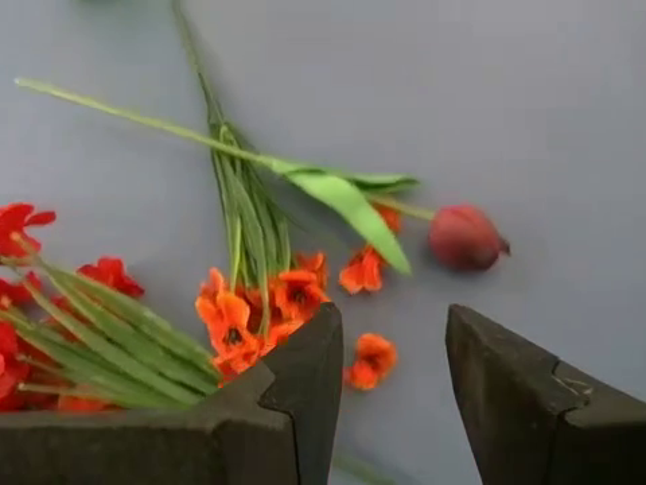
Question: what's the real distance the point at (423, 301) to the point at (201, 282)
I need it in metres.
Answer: 0.134

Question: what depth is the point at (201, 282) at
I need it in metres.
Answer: 0.270

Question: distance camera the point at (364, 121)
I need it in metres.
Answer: 0.303

